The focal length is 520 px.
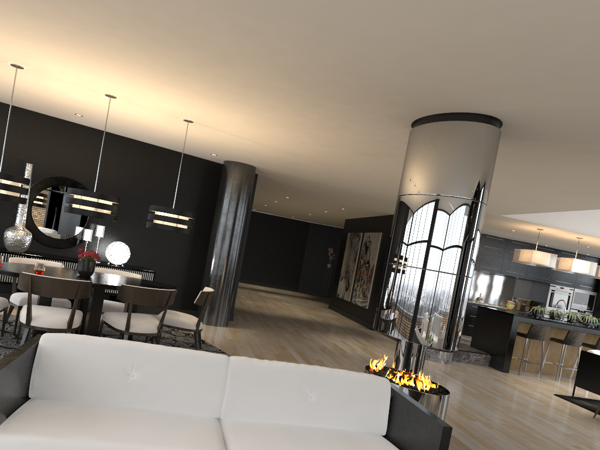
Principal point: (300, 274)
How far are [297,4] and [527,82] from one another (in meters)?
1.53

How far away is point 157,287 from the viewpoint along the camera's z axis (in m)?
5.77

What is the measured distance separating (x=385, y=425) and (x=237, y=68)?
2815 mm

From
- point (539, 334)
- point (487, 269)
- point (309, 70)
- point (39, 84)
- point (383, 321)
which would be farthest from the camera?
point (487, 269)

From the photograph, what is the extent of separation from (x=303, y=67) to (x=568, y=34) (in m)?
1.74

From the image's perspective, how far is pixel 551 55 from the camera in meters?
2.83

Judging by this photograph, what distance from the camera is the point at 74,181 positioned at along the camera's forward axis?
302 inches

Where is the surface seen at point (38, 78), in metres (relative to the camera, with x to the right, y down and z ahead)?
(-2.74, -2.05, 5.41)

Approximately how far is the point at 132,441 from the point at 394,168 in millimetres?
5308

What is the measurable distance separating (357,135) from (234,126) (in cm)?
152

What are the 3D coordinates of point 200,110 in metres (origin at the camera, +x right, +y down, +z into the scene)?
(-1.05, -1.74, 5.49)

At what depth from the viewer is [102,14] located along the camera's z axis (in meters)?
3.40

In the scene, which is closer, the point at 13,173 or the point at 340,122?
the point at 340,122

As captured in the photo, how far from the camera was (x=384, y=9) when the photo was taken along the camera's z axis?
2.66m

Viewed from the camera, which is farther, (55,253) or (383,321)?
(55,253)

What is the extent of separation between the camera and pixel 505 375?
29.5ft

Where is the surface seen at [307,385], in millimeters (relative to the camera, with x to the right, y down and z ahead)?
(44, 620, 2895)

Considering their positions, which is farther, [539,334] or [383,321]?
[539,334]

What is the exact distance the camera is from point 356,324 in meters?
12.6

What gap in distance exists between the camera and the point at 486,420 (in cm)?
567

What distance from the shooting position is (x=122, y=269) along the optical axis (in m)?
7.68

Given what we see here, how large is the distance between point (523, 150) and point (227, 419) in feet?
12.2

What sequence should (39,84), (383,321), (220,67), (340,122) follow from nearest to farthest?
1. (220,67)
2. (383,321)
3. (340,122)
4. (39,84)
